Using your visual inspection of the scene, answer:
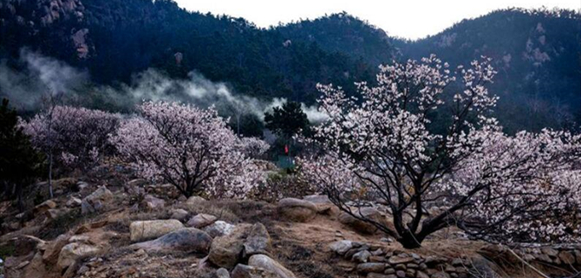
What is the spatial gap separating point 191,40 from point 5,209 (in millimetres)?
56292

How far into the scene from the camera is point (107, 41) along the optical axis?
75000 mm

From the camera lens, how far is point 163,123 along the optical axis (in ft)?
48.9

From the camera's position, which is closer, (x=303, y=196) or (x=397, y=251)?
(x=397, y=251)

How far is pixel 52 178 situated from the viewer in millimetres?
25703

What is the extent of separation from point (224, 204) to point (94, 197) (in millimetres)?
5652

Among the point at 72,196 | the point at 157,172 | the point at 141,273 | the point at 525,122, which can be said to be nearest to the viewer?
the point at 141,273

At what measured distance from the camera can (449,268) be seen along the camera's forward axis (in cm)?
726

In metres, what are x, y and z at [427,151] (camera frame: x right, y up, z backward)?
(6.00, -0.53, -16.78)

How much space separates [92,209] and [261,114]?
3818 centimetres

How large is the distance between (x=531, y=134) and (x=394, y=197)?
5.85 meters

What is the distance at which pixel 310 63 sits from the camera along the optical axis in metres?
69.8

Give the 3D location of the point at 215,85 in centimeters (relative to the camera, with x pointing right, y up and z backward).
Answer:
(-1156, 828, -5884)

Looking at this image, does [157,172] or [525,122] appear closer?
[157,172]

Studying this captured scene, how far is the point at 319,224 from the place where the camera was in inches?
428

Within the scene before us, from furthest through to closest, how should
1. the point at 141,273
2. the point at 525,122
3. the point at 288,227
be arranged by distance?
the point at 525,122, the point at 288,227, the point at 141,273

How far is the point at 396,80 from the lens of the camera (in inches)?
417

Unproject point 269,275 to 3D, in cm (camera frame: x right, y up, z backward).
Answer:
(-28, -183, -509)

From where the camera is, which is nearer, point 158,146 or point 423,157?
point 423,157

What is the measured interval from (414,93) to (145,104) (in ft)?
36.1

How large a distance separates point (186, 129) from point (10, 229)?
28.3 feet

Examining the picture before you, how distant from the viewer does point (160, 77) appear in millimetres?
59156

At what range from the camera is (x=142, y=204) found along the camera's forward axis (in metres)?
11.6
